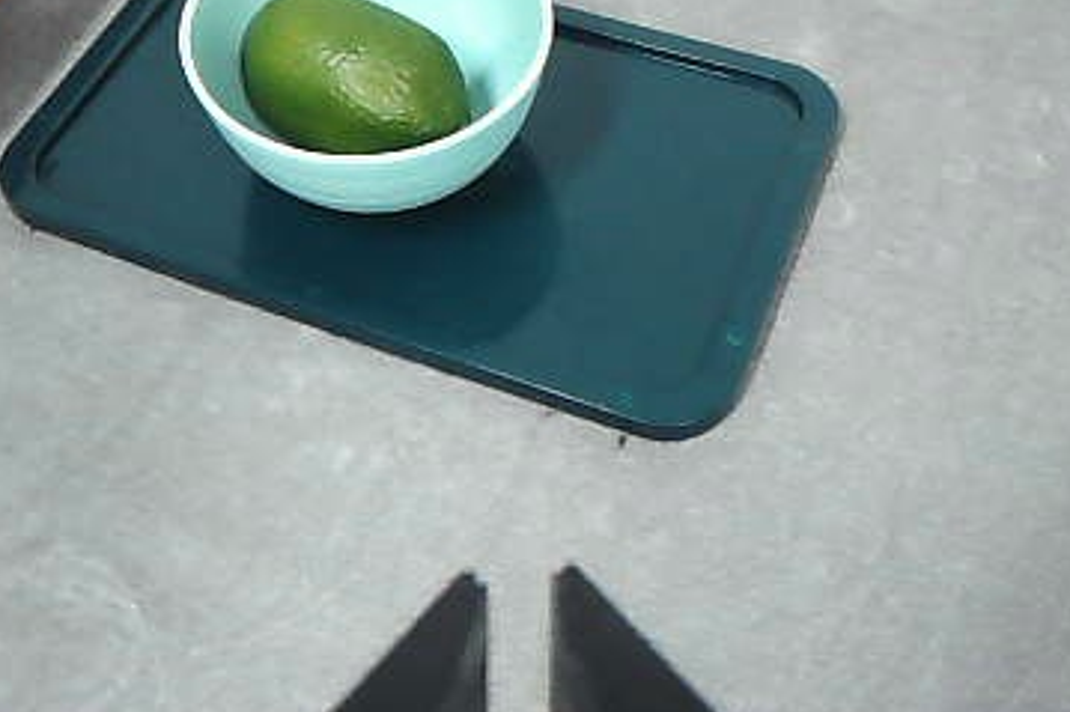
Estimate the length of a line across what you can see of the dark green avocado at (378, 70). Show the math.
Physical span ≈ 7.3 cm
Edge pixels: (242, 70), (460, 70)
Apparent span = 460 − 242 = 218 px
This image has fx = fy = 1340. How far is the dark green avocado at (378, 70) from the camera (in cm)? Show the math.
Depth = focal length × physical span / apparent span = 1340 × 7.3 / 218 = 44.9 cm
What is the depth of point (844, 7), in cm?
51.8
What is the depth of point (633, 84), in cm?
49.3
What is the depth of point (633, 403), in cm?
41.1
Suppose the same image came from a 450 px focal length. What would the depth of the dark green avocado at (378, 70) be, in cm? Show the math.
Depth = focal length × physical span / apparent span = 450 × 7.3 / 218 = 15.1 cm
